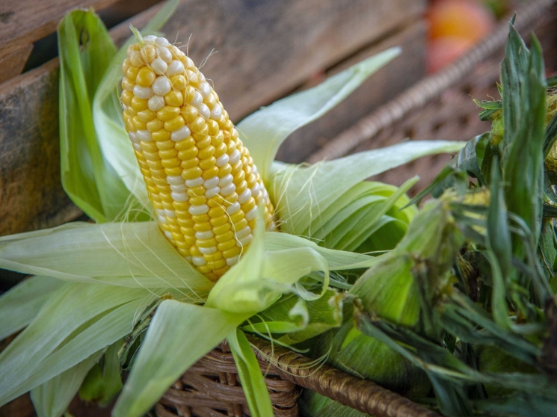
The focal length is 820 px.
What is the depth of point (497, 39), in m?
0.722
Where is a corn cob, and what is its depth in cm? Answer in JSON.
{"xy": [190, 157], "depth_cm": 42.6}
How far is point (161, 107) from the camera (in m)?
0.413
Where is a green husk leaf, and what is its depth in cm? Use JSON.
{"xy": [79, 117], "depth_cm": 50.2}
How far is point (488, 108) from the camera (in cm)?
42.3
